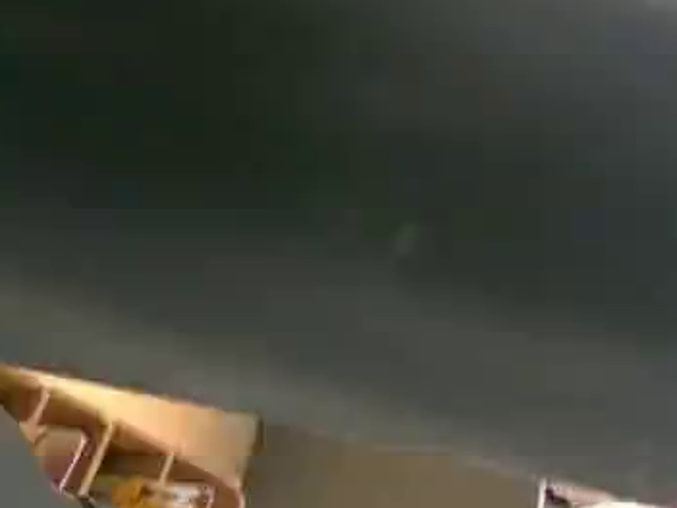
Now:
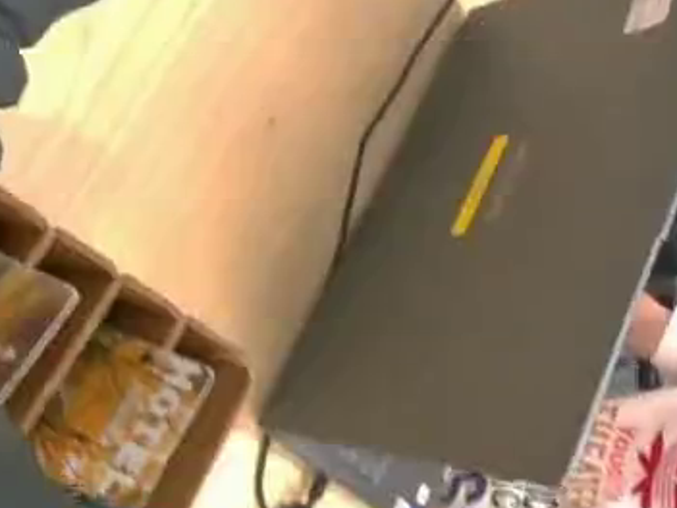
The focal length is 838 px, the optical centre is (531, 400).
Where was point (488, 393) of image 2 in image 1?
[448, 478]
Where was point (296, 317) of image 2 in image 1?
[240, 463]
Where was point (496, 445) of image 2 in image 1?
out of view
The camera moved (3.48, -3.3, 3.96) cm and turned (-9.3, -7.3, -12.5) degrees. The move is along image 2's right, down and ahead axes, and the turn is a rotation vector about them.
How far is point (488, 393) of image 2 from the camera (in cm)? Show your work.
Match in image 1: (448, 478)
Lens distortion: small
With the camera's turn undone = (448, 478) rotated by (9.3, 7.3, 12.5) degrees = (554, 334)
Disparity in x = 554 − 488 = 66 px
Pixels from centre = 554 − 531 = 23 px
Depth = (focal length × move right − pixels from centre × move ahead) / disparity = (838 × 3.48 − 23 × 3.96) / 66 = (2916.24 − 91.08) / 66 = 2825.16 / 66 = 42.8 cm
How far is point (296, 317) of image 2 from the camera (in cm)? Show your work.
Match in image 1: (240, 463)
Lens distortion: small
With the camera's turn undone = (240, 463) rotated by (9.3, 7.3, 12.5) degrees = (361, 276)
Disparity in x = 361 − 296 = 65 px
Pixels from centre = 361 − 531 = -170 px
Depth = (focal length × move right − pixels from centre × move ahead) / disparity = (838 × 3.48 − (-170) × 3.96) / 65 = (2916.24 − (-673.2)) / 65 = 3589.44 / 65 = 55.2 cm
